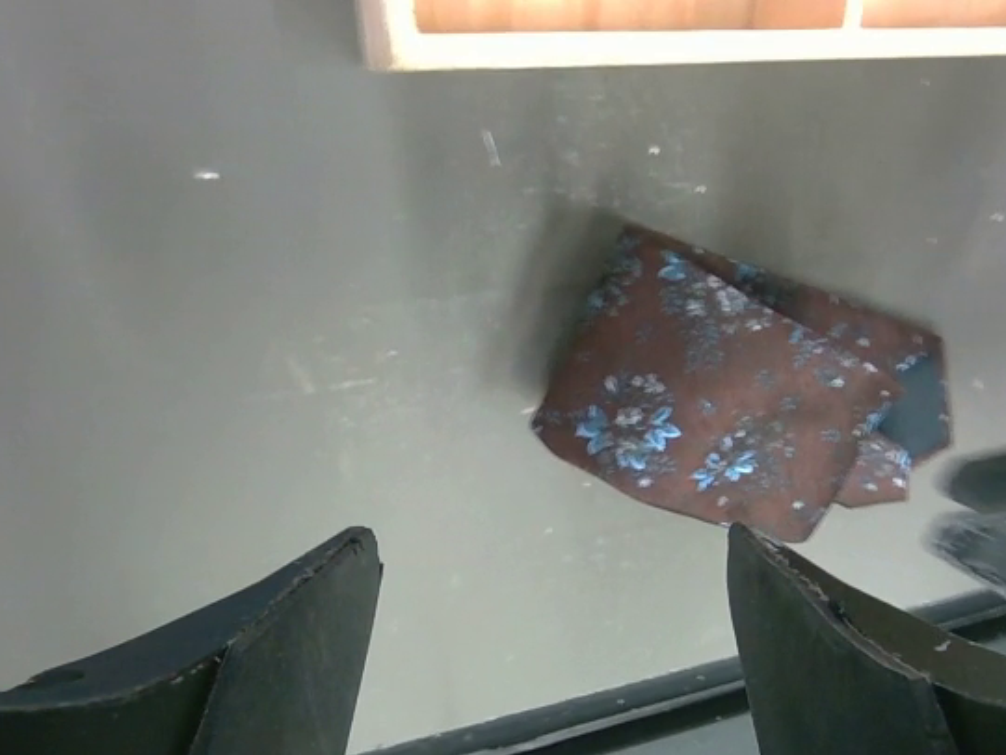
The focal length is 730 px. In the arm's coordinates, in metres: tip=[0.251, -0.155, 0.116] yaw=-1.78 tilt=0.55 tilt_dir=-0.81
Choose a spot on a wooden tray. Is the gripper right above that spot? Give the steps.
Wooden tray: at (413, 36)
Spot straight below the gripper: (449, 383)
Gap right in the image ≈ -0.012 m
Gap up in the image ≈ 0.095 m
Image right, in the arm's axes = (cos(yaw), sin(yaw)) = (cos(-1.78), sin(-1.78)) = (-0.208, -0.978)
Image up, in the arm's axes = (-sin(yaw), cos(yaw)) = (0.978, -0.208)
Move = gap right · image right + gap up · image up = -0.012 · (-0.208, -0.978) + 0.095 · (0.978, -0.208) = (0.095, -0.008) m
Target = tip + move = (0.251, -0.155) + (0.095, -0.008) = (0.346, -0.163) m
Length of the move = √(0.095² + (-0.008)²) = 0.095 m
Lined up (within 0.02 m)? 0.095 ≥ 0.02, so no
